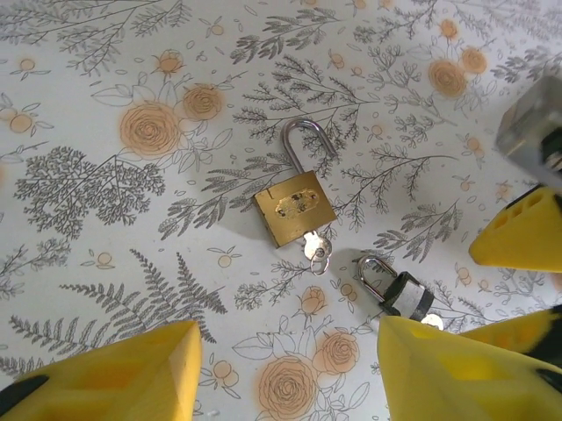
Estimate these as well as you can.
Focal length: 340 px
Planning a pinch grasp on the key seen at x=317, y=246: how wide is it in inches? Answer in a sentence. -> To grasp the key seen at x=317, y=246, the gripper must open about 0.8 inches.
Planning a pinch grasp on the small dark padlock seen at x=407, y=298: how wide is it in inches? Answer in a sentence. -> To grasp the small dark padlock seen at x=407, y=298, the gripper must open about 1.1 inches.
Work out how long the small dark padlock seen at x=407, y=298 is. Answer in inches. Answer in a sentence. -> Judging from the image, the small dark padlock seen at x=407, y=298 is about 2.1 inches long.
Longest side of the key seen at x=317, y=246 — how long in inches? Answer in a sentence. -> The estimated length of the key seen at x=317, y=246 is 1.1 inches.
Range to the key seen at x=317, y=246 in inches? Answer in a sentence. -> The scene depth at the key seen at x=317, y=246 is 9.6 inches.
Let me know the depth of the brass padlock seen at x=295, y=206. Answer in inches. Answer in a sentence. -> The camera's distance to the brass padlock seen at x=295, y=206 comes out to 9.0 inches.
